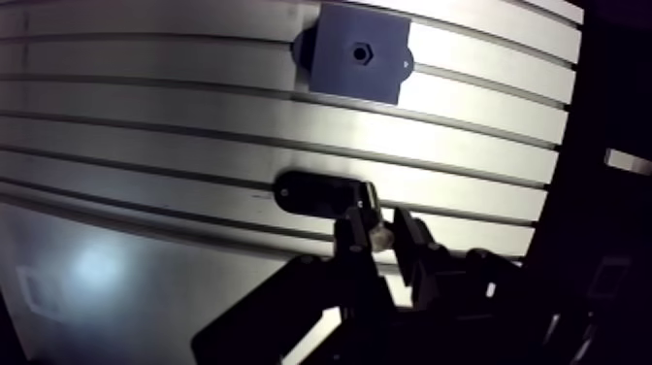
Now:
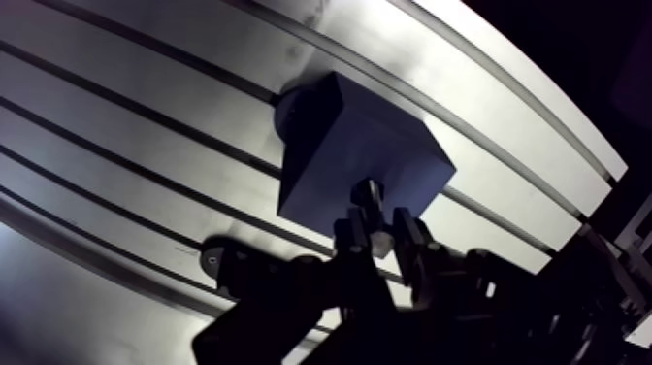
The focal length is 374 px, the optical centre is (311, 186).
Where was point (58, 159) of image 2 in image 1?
[146, 150]
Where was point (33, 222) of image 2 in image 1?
[129, 222]
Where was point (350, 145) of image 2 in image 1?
[334, 25]
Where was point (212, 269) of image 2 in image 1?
[286, 201]
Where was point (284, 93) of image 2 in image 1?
[296, 39]
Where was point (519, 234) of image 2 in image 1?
[524, 97]
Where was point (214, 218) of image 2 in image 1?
[277, 155]
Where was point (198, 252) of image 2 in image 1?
[272, 193]
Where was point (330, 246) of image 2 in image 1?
[372, 150]
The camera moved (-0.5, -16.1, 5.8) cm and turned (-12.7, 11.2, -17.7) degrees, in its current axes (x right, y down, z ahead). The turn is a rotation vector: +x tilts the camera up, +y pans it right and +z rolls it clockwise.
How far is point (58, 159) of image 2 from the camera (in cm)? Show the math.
Same point in image 1: (146, 150)
Lens distortion: too large to triangulate
Estimated depth ≈ 26.5 cm
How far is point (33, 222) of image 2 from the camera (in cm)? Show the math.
Same point in image 1: (129, 222)
Lens distortion: too large to triangulate
Estimated depth ≈ 30.2 cm
